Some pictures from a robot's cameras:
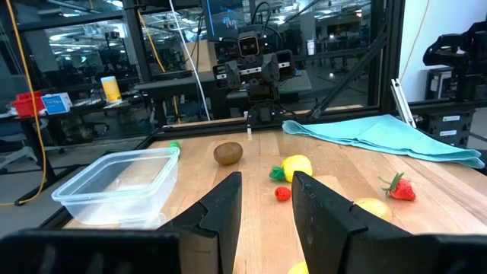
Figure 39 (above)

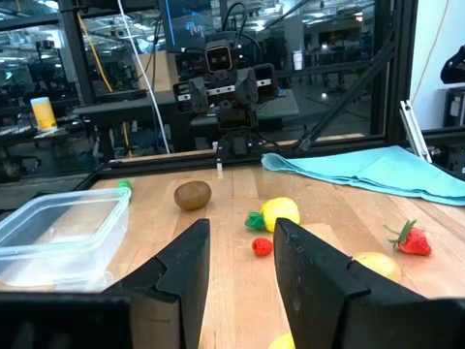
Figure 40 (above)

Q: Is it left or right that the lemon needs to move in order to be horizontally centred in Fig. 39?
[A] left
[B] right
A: A
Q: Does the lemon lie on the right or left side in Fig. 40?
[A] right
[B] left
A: A
